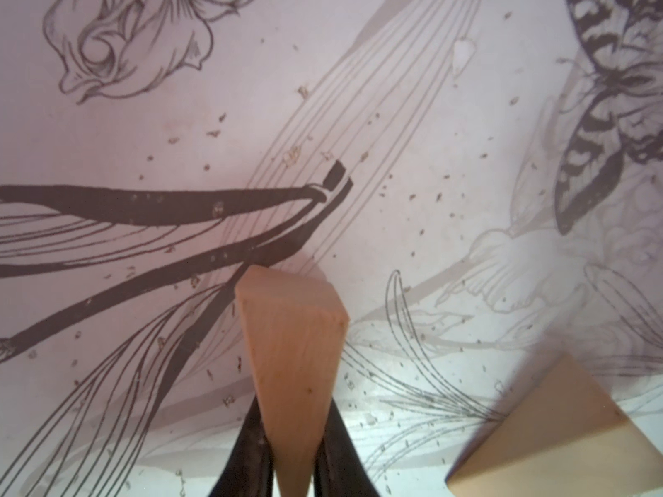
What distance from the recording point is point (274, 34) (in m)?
0.08

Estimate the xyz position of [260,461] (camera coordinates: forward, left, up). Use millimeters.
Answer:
(63, 17, -45)

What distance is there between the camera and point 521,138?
4.07 inches

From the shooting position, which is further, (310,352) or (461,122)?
(461,122)

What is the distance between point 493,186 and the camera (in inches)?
4.07

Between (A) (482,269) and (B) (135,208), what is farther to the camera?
(A) (482,269)

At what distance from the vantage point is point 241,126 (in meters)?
0.08

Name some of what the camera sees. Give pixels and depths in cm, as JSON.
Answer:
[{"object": "beige wedge", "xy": [292, 344], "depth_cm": 6.5}]

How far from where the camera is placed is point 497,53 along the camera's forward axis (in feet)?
0.32

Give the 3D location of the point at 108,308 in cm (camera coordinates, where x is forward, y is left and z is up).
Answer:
(8.2, 7.3, -1.8)

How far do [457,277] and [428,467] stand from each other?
0.07m

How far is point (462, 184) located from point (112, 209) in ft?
0.38

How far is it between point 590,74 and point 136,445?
0.20 metres

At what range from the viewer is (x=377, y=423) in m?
0.11

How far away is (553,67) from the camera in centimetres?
10.3

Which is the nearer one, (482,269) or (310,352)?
(310,352)

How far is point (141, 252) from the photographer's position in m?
0.08

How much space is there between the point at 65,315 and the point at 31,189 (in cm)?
3.9
